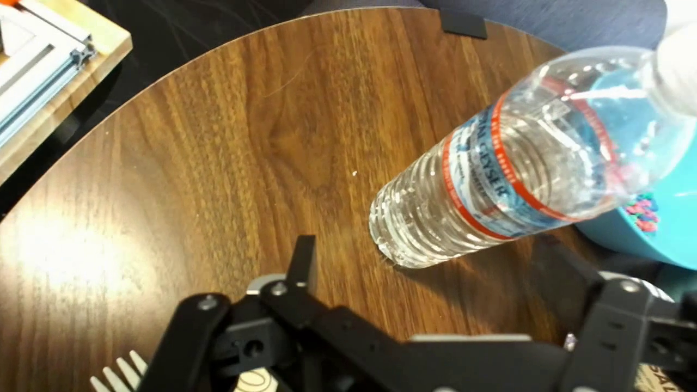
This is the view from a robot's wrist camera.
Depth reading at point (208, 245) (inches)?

9.2 in.

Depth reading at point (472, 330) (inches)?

11.0 in.

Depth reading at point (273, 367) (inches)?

4.5 in.

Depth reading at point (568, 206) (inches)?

6.0 in.

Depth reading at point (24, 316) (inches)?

7.7 in.

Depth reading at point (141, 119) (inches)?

9.5 in.

